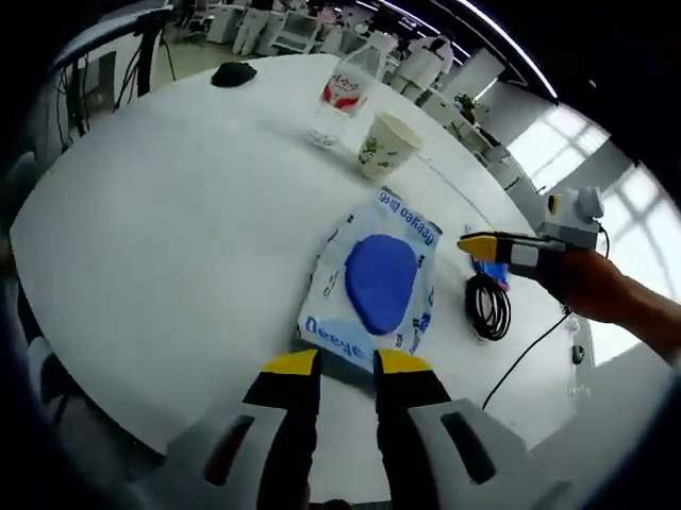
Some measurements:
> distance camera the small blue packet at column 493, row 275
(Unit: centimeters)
The range from the camera to the small blue packet at column 493, row 275 is 34.8cm.
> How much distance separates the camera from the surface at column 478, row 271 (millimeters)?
In camera coordinates, the surface at column 478, row 271 has a depth of 340mm.
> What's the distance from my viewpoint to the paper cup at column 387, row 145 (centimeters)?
From where the picture was taken, the paper cup at column 387, row 145 is about 24.5cm away.
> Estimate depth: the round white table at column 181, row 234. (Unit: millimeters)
In camera coordinates, the round white table at column 181, row 234 has a depth of 144mm.
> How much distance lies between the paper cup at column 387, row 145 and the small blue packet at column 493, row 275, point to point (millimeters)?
The actual distance between the paper cup at column 387, row 145 and the small blue packet at column 493, row 275 is close to 295mm.
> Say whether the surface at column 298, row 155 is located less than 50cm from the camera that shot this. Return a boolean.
true
